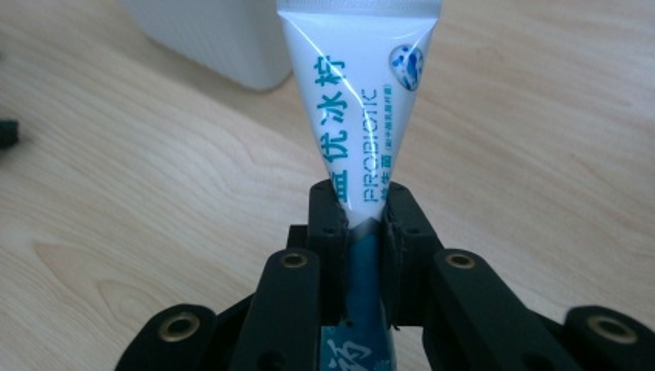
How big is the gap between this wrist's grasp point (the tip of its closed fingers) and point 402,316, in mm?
42

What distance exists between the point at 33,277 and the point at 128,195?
78mm

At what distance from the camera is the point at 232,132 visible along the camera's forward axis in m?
0.248

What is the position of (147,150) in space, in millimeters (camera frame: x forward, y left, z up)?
(250, 134, 26)

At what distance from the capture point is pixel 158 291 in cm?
21.3

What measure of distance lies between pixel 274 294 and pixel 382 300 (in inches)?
1.54

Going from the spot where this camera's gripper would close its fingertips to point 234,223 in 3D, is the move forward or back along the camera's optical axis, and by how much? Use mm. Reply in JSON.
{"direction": "forward", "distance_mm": 113}

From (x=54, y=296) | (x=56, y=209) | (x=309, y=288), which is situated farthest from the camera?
(x=56, y=209)

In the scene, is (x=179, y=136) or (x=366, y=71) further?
(x=179, y=136)

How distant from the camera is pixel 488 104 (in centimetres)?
24.4

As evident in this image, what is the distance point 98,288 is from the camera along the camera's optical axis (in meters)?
0.216

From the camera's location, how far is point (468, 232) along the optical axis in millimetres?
215

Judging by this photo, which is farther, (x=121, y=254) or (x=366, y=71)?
(x=121, y=254)

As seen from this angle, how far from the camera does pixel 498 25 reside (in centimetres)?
26.7

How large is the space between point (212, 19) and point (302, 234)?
0.164 metres

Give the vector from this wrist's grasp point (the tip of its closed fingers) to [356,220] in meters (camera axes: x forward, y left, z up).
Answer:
(-0.024, 0.001, -0.003)

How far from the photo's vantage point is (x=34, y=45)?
0.289m

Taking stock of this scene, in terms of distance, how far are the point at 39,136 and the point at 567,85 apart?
405 millimetres

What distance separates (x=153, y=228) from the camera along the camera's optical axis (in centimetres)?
22.7

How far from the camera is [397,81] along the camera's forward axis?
0.257ft

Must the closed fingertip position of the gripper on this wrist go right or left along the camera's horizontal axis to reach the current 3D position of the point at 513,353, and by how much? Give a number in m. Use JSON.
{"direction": "right", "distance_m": 0.018}

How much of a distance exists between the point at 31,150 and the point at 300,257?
0.955 feet

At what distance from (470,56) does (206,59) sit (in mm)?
201

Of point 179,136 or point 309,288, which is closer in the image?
point 309,288

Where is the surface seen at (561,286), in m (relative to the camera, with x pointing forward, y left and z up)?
(0.202, -0.142, -0.061)

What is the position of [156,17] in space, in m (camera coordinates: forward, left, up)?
(0.233, 0.119, 0.117)

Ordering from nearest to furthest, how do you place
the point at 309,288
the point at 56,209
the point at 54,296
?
the point at 309,288
the point at 54,296
the point at 56,209
